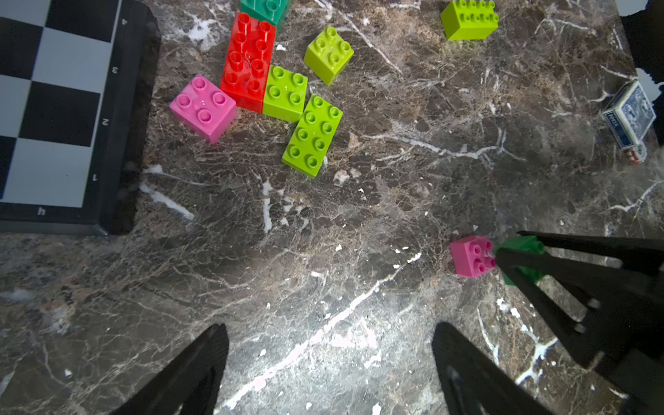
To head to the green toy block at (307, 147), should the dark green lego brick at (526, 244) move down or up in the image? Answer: up
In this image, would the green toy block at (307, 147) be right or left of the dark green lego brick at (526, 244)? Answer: left
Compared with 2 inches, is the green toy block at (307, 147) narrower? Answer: yep
